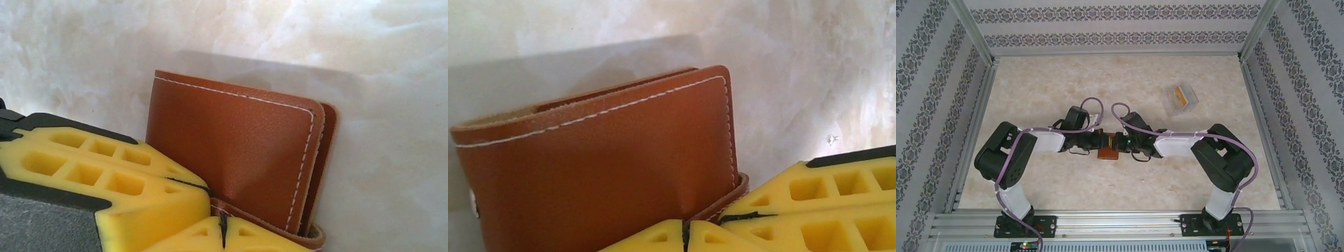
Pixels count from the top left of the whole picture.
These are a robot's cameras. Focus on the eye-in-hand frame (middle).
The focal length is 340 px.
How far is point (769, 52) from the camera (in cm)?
15.2
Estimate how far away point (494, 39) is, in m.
0.07
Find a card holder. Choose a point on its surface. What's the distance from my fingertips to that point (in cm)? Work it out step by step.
Where the fingertips would meet: pixel (686, 238), depth ≈ 9.4 cm
Card holder: pixel (603, 164), depth ≈ 7.8 cm
Forward = object depth - fingertip depth = 7.8 - 9.4 = -1.6 cm
Right of the fingertips ≈ -1.9 cm
Down from the fingertips ≈ -2.3 cm
Distance = √(forward² + right² + down²) = √((-1.6)² + (-1.9)² + (-2.3)²) = 3.4 cm
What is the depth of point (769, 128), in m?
0.15
